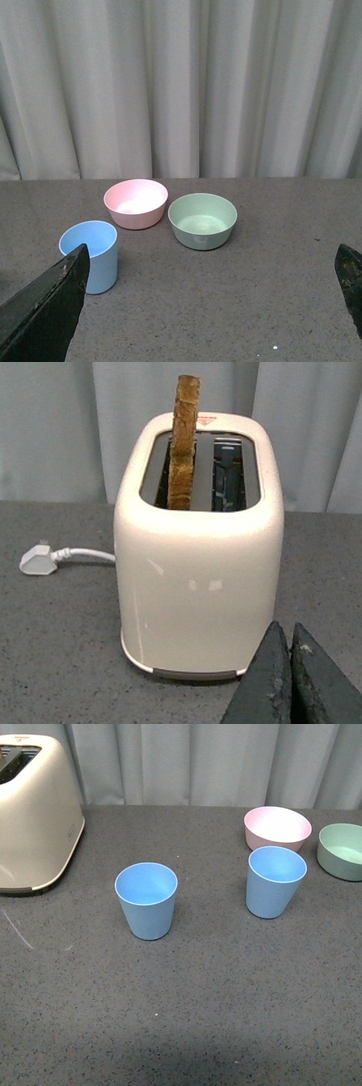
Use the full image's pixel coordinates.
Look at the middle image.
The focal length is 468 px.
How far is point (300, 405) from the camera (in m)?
0.565
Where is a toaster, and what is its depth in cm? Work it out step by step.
Position in the image: (201, 571)
Edges: (115, 546), (280, 546)
Size in pixels = 280 - 115 = 165 px
Physical size: about 12.0 cm
Distance from the camera = focal length * physical size / size in pixels = 468 * 12.0 / 165 = 34.0 cm
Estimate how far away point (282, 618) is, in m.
0.479
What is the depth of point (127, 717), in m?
0.375
